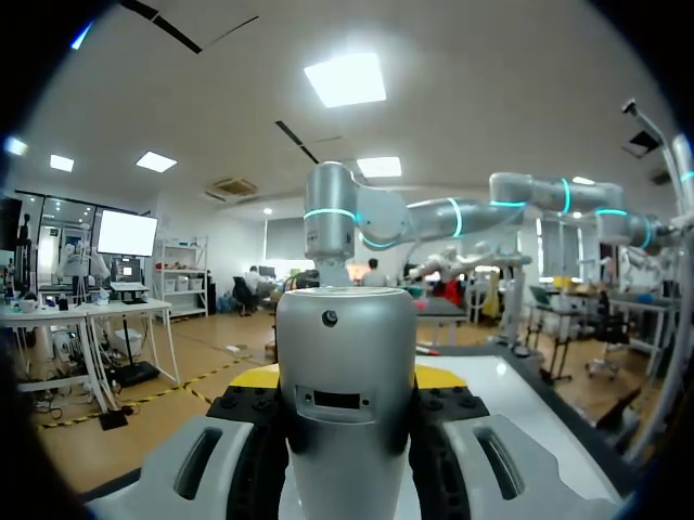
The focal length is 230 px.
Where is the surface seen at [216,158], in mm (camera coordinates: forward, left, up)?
(2629, 1973, 1585)

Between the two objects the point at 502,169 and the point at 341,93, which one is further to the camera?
the point at 502,169

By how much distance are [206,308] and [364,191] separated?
4903 mm

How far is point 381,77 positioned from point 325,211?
70.37 inches

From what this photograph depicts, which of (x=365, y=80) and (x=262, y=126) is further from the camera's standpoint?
(x=262, y=126)

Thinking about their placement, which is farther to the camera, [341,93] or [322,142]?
[322,142]

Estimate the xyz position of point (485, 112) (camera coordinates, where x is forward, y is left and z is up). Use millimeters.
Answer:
(1645, -1352, 1590)

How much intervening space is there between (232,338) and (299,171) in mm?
2790

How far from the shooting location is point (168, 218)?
11.446 ft

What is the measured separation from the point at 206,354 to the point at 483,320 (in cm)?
487.4

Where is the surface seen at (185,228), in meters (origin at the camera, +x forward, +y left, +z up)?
(3.890, 3.530, 0.846)

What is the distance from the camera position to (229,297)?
16.044ft

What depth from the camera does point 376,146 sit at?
2.66 m

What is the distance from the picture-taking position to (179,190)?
3437 millimetres

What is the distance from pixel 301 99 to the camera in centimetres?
172.3

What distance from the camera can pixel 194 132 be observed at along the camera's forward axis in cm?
190.1

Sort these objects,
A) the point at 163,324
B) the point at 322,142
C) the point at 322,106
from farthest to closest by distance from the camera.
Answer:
the point at 163,324 → the point at 322,142 → the point at 322,106

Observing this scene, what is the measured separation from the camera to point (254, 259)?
560.0cm

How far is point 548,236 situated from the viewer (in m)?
3.64

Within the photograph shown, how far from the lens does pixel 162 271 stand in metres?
3.05

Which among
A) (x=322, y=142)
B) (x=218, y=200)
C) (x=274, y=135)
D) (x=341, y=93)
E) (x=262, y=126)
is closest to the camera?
(x=341, y=93)

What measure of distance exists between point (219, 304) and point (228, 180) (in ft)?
9.28

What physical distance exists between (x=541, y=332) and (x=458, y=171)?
3.01m
